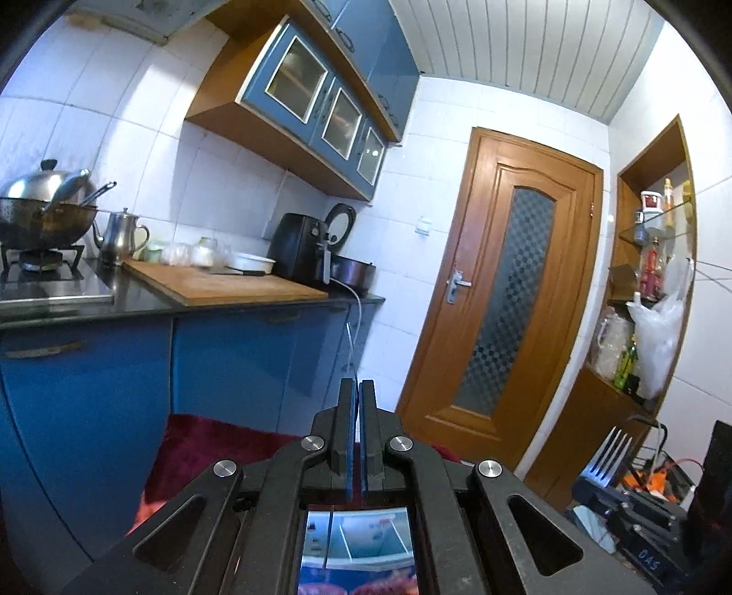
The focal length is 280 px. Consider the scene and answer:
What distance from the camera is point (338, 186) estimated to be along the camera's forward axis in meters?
1.418

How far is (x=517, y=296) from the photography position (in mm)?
1342

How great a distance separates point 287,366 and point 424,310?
88.1 centimetres

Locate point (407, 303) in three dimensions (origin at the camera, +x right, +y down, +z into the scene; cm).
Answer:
(26.8, -5.4, 157.6)

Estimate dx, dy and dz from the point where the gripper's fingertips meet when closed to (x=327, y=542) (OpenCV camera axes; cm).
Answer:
(-3.5, 21.5, 10.2)

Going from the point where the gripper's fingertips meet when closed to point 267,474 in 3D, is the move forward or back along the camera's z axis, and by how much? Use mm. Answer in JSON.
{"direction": "back", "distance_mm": 66}

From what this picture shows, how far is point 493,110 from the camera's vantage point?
1.274m

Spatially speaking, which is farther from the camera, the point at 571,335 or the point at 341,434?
the point at 571,335

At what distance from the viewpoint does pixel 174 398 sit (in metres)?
0.506

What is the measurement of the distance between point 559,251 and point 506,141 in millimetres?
708

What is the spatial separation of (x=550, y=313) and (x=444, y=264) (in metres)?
0.661

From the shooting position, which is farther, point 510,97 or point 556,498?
point 510,97

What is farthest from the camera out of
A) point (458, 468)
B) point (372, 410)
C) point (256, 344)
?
point (256, 344)

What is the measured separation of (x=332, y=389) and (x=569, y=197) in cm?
169.2

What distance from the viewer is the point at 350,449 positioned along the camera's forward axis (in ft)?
0.256

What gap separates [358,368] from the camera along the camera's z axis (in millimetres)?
1698

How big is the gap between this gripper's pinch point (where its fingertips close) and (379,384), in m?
1.587

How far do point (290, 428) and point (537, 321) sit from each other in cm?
134.3

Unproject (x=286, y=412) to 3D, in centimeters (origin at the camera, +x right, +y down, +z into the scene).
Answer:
(-28.1, 37.8, 101.1)

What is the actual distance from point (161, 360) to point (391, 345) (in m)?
1.305

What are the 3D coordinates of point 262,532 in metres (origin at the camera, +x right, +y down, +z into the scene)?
(-0.021, 0.047, 0.045)

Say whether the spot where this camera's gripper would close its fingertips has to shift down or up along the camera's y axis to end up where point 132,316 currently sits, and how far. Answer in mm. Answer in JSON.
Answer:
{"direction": "up", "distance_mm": 30}

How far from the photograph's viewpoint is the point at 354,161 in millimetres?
1253

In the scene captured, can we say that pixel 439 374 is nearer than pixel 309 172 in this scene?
No

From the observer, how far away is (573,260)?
3.940 feet

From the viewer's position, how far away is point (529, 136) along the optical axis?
1216mm

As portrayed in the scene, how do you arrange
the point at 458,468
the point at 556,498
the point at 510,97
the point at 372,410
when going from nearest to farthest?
the point at 458,468 → the point at 372,410 → the point at 556,498 → the point at 510,97
